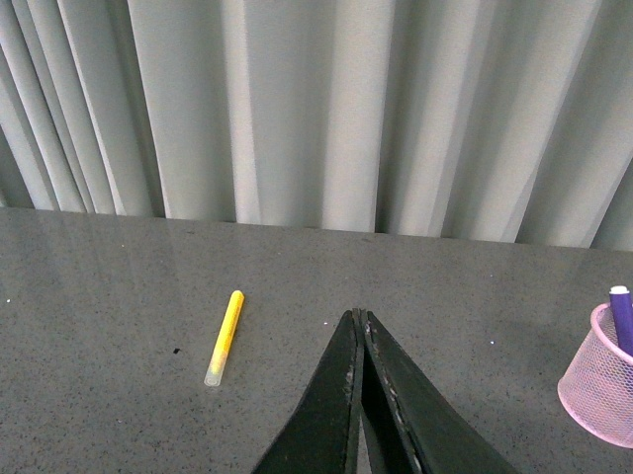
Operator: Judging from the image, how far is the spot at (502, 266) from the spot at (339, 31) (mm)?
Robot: 409 millimeters.
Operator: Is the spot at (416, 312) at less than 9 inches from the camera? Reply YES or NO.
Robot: NO.
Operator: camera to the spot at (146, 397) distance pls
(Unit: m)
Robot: 0.37 meters.
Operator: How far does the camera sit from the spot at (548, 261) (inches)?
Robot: 24 inches.
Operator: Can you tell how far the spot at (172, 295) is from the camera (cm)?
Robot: 50 centimeters.
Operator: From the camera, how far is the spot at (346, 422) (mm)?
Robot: 63 millimeters.
